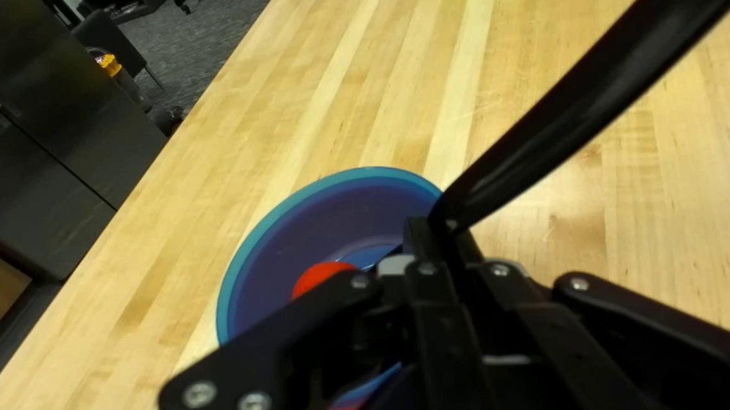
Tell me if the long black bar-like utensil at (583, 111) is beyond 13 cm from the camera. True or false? false
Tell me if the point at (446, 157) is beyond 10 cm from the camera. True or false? true
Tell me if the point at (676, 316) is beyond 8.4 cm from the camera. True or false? true
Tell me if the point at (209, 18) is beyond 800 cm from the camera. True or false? false
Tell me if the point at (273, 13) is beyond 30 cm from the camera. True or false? true
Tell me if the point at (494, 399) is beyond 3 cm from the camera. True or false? true
